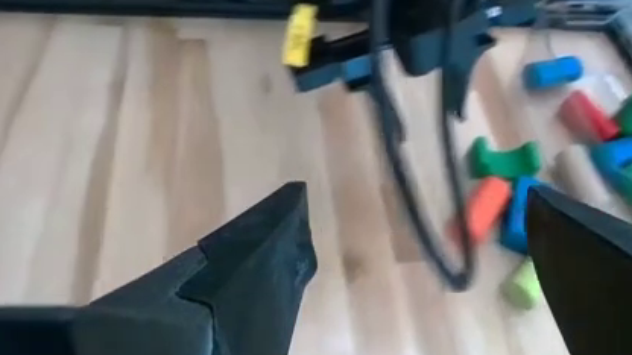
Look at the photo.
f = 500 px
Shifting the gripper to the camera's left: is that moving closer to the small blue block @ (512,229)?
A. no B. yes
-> A.
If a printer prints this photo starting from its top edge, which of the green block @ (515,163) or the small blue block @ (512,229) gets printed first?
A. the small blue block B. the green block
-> B.
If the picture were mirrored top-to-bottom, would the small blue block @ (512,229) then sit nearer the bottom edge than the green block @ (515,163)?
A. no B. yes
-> A.
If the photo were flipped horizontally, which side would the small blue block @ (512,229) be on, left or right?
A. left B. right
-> A.
